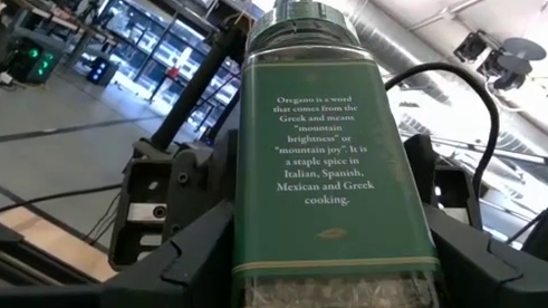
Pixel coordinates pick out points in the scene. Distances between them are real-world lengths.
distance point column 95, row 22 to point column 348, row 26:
5.96 meters.
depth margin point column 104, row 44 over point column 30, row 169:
2.69 meters.
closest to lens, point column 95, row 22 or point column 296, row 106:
Point column 296, row 106.
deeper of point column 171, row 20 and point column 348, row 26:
Point column 171, row 20.
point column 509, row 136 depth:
4.35 meters.
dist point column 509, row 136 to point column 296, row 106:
5.15 meters.
